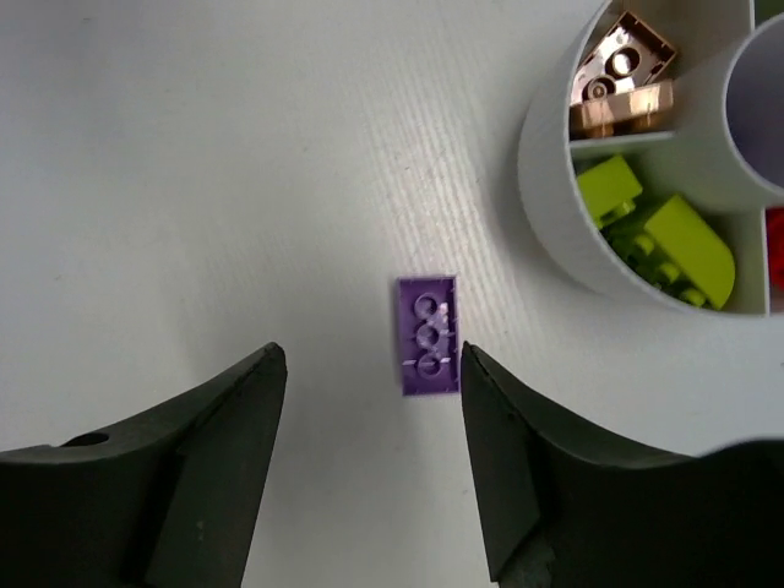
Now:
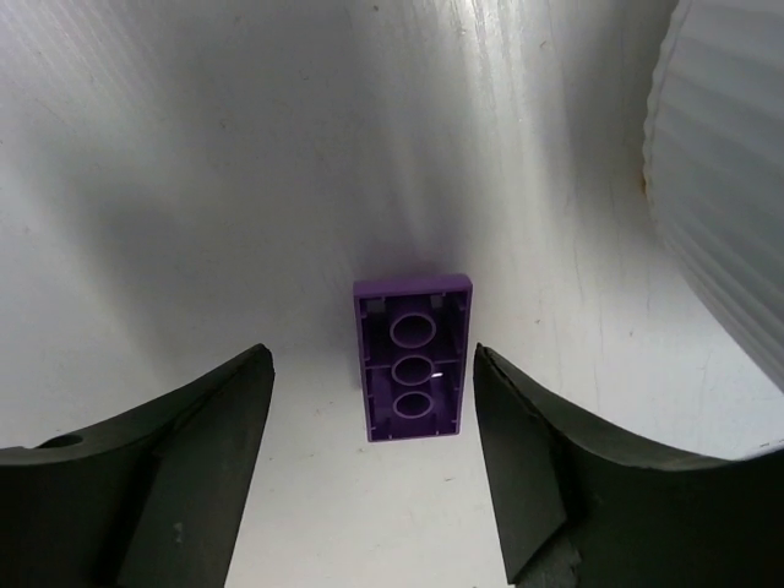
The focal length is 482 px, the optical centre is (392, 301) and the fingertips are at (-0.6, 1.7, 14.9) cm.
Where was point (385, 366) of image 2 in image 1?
[411, 334]
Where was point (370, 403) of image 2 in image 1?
[402, 364]
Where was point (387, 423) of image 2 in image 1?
[413, 380]
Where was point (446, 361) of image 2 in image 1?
[447, 331]
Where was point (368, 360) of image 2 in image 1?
[402, 324]
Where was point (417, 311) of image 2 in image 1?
[428, 291]
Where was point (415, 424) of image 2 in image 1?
[432, 382]
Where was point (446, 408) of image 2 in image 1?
[451, 370]
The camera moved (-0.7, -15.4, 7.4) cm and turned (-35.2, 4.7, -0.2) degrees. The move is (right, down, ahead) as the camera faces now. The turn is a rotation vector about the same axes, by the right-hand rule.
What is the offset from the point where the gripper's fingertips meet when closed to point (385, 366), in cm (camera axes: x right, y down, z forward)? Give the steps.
In image 1: (411, 334)
Lens distortion: small
With the camera's turn undone = (411, 334) rotated by (35.2, -4.7, 0.2) degrees = (370, 8)
Parallax in y = 8 - 366 = -358 px
Pixels from centre = 8 - 301 = -293 px
Depth = (focal length * move down - pixels from centre * move ahead) / parallax = (482 * (-15.4) - (-293) * 7.4) / (-358) = (-7422.8 - (-2168.2)) / (-358) = -5254.6 / (-358) = 14.7 cm
Right of the camera = (x - centre x) * depth / focal length = (385 - 392) * 14.7 / 482 = -0.2 cm
Down from the camera = (y - centre y) * depth / focal length = (366 - 301) * 14.7 / 482 = 2.0 cm
From the fingertips = (right, down, depth) - fingertips = (-0.2, 2.0, 14.7) - (-0.6, 1.7, 14.9) = (0.4, 0.3, -0.2) cm
Between the fingers? yes
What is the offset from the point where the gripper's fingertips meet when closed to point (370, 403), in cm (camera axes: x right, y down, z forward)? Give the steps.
In image 1: (402, 364)
Lens distortion: small
With the camera's turn undone = (402, 364) rotated by (35.2, -4.7, 0.2) degrees = (360, 47)
Parallax in y = 47 - 403 = -356 px
Pixels from centre = 47 - 301 = -254 px
Depth = (focal length * move down - pixels from centre * move ahead) / parallax = (482 * (-15.4) - (-254) * 7.4) / (-356) = (-7422.8 - (-1879.6)) / (-356) = -5543.2 / (-356) = 15.6 cm
Right of the camera = (x - centre x) * depth / focal length = (370 - 392) * 15.6 / 482 = -0.7 cm
Down from the camera = (y - centre y) * depth / focal length = (403 - 301) * 15.6 / 482 = 3.3 cm
From the fingertips = (right, down, depth) - fingertips = (-0.7, 3.3, 15.6) - (-0.6, 1.7, 14.9) = (-0.1, 1.6, 0.7) cm
Between the fingers? maybe
